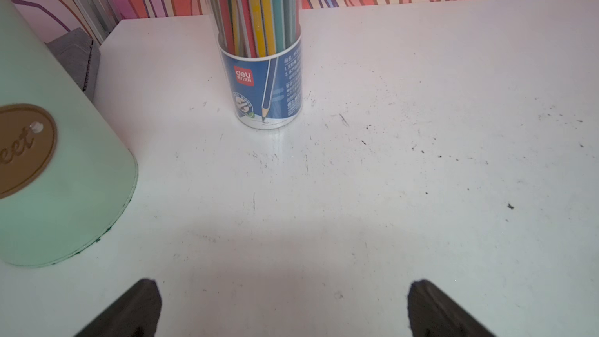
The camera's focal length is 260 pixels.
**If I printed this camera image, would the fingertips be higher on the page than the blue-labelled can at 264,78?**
No.

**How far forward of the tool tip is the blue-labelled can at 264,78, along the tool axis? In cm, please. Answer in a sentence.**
That'd be 13.0 centimetres.

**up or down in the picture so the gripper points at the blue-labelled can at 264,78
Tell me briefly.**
Up, as the camera sees it.

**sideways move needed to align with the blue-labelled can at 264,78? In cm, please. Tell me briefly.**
1.3 centimetres left, approximately.

